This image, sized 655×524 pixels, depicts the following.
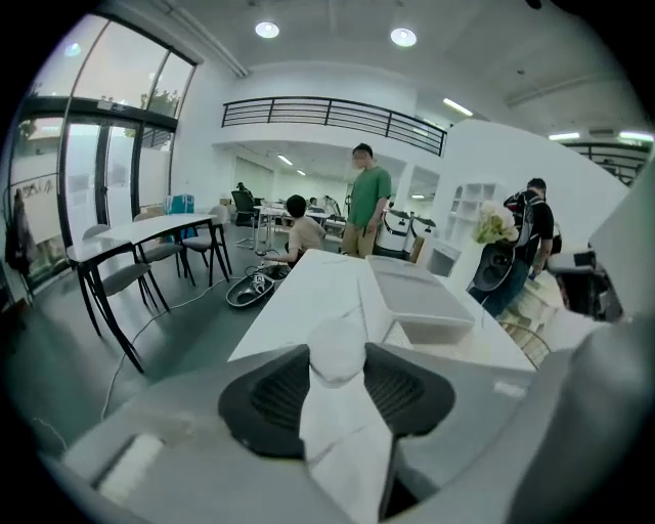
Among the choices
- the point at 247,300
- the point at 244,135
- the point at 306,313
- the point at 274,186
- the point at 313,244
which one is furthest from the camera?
the point at 274,186

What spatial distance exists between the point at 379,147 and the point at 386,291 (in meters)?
3.856

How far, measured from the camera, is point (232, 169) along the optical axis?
394.8 cm

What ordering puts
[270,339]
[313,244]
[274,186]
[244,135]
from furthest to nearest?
[274,186] > [244,135] > [313,244] > [270,339]

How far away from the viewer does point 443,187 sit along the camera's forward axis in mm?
2695

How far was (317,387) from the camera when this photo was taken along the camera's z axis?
0.166m

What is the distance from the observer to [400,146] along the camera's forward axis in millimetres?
2809

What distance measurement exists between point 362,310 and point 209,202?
5076 mm

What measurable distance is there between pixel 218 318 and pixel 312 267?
1062mm

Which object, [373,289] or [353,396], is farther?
[373,289]

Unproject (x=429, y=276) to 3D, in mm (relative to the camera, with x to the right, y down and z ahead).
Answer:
(265, 31, 382)

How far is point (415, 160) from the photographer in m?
2.871

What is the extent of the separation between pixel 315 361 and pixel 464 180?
3.527 metres

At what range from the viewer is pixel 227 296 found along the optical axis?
1197mm

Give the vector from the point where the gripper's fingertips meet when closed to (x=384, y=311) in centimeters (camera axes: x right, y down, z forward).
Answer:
(7.2, 1.8, 11.6)

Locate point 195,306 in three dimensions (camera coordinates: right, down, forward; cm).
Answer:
(-116.7, 35.0, 104.7)

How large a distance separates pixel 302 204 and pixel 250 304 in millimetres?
1041

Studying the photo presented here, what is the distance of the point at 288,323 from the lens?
0.264m

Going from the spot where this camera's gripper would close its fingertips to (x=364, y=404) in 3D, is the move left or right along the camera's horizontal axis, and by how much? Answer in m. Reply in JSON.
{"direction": "right", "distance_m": 0.032}

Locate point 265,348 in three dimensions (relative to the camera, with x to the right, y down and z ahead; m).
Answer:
(-0.101, 0.126, 0.208)

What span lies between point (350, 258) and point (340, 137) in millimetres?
3623

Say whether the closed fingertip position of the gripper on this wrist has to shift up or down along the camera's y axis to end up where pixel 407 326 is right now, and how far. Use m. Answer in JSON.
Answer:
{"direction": "down", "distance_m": 0.044}

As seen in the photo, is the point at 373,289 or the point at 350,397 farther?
the point at 373,289

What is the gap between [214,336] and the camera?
34.03 inches

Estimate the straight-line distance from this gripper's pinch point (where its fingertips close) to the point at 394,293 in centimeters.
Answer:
19.2

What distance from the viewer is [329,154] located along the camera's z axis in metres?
3.469

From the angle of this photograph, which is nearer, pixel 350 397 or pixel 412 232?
pixel 350 397
